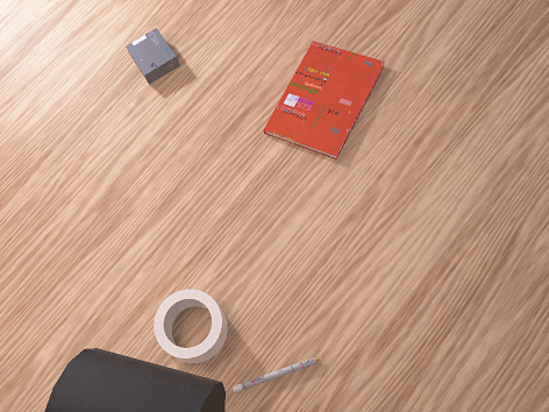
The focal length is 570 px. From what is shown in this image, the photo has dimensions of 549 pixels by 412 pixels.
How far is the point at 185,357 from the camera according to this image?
835 mm

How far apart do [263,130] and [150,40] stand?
0.990 ft

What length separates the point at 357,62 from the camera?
1058mm

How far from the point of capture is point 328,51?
1.074 meters

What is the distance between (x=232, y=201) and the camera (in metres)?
0.986

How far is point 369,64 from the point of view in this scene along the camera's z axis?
3.454 feet

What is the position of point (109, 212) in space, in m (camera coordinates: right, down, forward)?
(-0.294, 0.011, 1.003)

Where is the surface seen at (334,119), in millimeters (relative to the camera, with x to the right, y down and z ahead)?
(101, -148, 1016)

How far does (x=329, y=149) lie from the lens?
0.993 metres

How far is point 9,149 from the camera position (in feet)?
3.551

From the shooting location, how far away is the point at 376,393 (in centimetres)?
83.6

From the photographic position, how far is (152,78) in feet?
3.604

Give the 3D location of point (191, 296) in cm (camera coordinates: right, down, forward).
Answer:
(-12.9, 13.9, 87.4)

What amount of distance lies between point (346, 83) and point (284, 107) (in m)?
0.115
